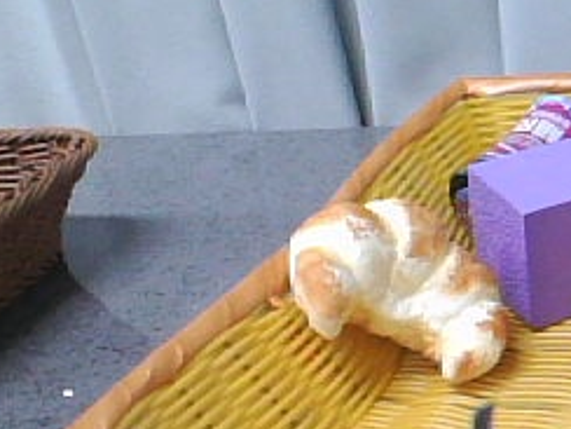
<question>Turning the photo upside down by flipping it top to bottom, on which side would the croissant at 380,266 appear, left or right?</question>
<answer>Right</answer>
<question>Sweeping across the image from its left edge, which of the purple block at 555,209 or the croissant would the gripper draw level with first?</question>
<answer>The croissant</answer>
